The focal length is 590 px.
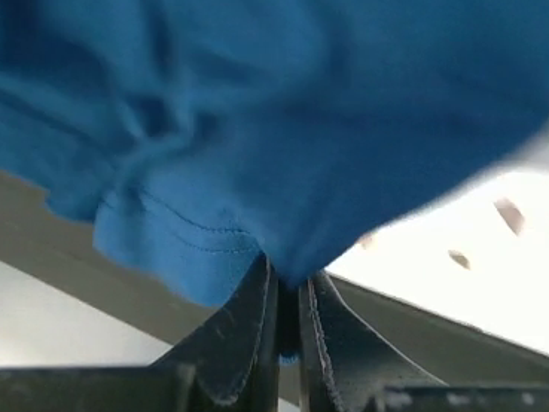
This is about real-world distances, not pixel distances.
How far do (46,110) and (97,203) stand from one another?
0.039 m

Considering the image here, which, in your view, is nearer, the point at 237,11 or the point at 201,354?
the point at 201,354

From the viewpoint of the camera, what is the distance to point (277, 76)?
172 mm

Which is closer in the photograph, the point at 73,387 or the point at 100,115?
the point at 73,387

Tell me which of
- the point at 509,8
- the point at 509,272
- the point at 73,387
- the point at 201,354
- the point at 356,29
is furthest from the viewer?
the point at 509,272

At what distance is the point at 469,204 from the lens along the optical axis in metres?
0.181

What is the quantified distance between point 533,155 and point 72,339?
0.373 metres

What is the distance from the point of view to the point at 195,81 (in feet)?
0.614

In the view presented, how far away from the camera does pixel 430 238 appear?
0.198 m

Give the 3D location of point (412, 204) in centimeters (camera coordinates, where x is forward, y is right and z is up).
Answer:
(17.1, 4.1, 0.0)

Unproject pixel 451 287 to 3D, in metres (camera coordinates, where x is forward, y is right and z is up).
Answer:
(0.209, 0.064, -0.029)

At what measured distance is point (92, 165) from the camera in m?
0.221

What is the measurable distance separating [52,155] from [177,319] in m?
0.135

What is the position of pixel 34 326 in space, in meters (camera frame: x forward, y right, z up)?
(0.463, -0.187, -0.094)

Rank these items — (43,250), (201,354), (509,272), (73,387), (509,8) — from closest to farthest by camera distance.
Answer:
(73,387) < (201,354) < (509,8) < (509,272) < (43,250)

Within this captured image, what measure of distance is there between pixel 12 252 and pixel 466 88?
1.086 feet

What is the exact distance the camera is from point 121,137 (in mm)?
210

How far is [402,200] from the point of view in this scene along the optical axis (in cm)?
17.0

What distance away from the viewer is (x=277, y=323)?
9.5cm

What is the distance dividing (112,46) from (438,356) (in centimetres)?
17.1

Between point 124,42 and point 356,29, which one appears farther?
point 124,42

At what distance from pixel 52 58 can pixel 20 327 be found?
337mm

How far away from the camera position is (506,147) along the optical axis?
0.511 ft
